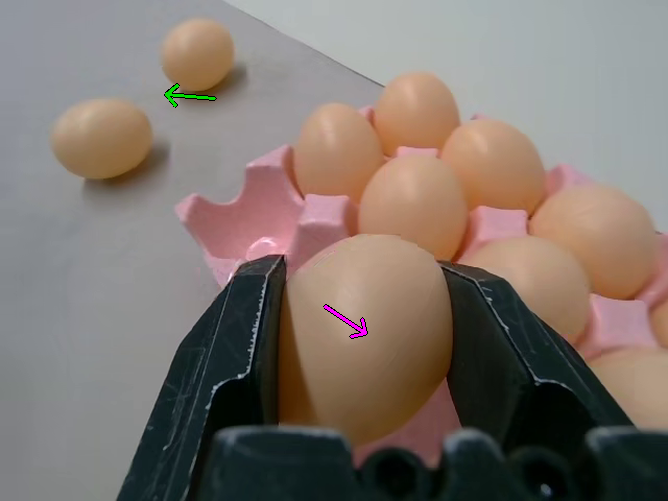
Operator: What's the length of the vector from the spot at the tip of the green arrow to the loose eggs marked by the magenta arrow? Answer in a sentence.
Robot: The distance of the spot at the tip of the green arrow from the loose eggs marked by the magenta arrow is about 28.5 cm.
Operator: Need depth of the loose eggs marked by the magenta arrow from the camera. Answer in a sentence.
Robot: The z-distance from the camera to the loose eggs marked by the magenta arrow is 7.5 cm.
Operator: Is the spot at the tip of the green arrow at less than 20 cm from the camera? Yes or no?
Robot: no
